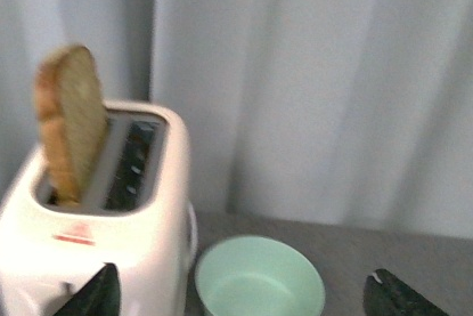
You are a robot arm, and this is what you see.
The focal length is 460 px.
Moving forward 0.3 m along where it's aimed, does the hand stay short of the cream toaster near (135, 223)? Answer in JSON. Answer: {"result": false}
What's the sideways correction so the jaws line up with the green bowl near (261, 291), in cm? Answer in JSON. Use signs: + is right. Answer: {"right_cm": 5.7}
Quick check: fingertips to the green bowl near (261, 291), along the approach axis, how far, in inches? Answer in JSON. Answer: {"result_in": 11.0}
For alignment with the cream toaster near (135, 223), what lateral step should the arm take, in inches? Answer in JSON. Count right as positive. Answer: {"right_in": -2.0}
